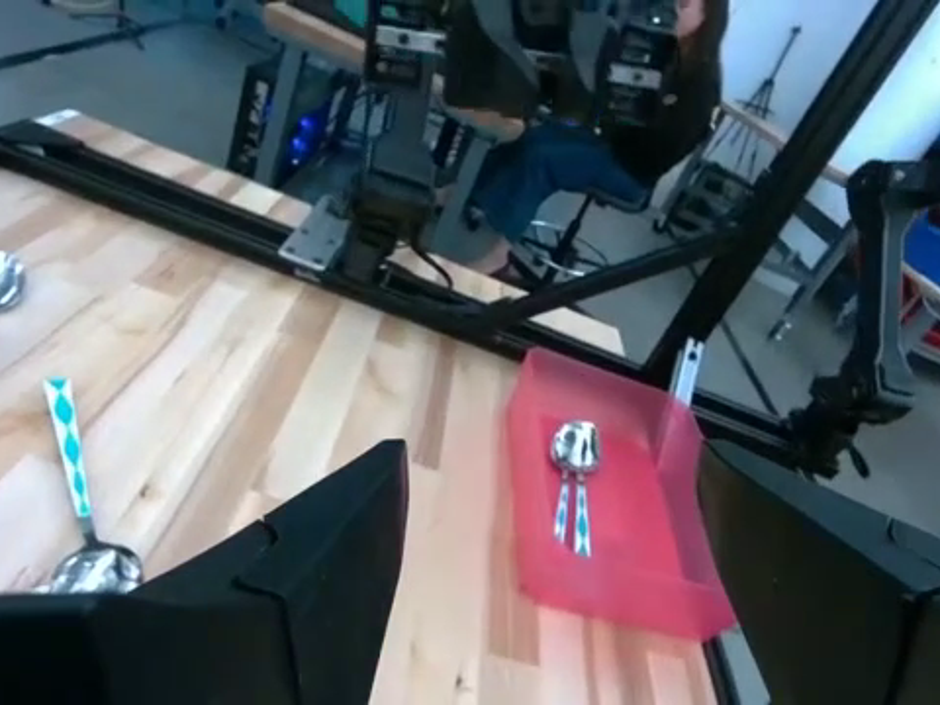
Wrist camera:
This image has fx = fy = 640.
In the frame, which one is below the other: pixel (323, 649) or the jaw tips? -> pixel (323, 649)
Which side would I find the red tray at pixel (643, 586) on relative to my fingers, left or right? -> right
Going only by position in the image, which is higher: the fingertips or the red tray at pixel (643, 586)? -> the fingertips
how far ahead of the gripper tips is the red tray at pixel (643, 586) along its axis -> 27.6cm
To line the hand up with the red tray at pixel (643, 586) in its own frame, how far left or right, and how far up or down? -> right 9.5cm; down 25.4cm
